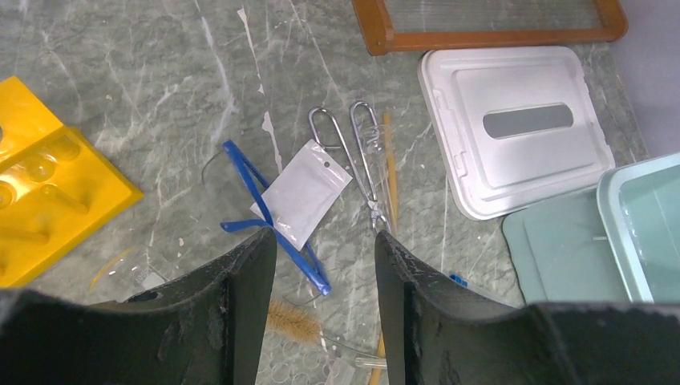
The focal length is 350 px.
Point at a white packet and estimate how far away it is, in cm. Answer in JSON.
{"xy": [301, 196], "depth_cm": 33.5}
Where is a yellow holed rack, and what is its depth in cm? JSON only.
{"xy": [66, 192], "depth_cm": 26.1}
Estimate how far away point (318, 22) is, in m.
0.386
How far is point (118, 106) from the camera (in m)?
0.298
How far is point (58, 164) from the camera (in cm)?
26.2
